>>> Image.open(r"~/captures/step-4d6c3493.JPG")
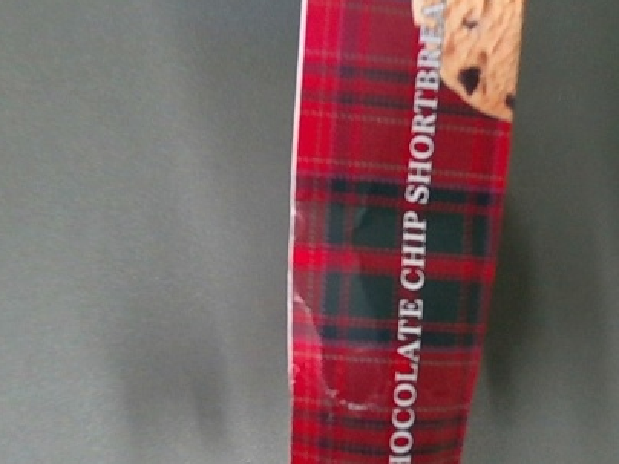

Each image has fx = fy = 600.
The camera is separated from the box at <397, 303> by 10.3 centimeters.
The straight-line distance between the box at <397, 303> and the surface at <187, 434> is 11.5 centimeters.
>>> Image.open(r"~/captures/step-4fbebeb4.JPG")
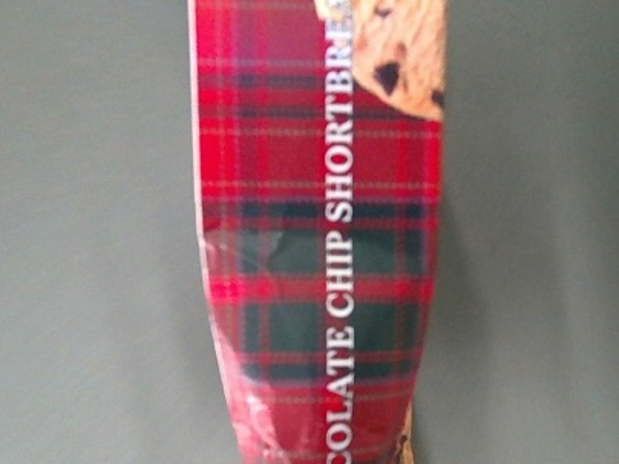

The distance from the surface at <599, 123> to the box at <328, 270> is 15.5 centimeters.
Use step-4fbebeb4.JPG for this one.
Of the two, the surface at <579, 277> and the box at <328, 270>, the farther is the surface at <579, 277>.
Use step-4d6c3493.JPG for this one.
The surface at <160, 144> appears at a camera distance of 18.9 centimeters.
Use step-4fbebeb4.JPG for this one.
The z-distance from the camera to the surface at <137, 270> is 20.3 centimeters.
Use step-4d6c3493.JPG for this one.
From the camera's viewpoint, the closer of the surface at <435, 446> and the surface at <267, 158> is the surface at <435, 446>.
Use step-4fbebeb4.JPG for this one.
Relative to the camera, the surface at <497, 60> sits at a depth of 20.3 centimeters.
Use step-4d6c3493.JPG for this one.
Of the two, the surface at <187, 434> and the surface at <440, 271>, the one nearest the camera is the surface at <440, 271>.
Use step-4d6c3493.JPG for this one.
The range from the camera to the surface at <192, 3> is 18.9 centimeters.
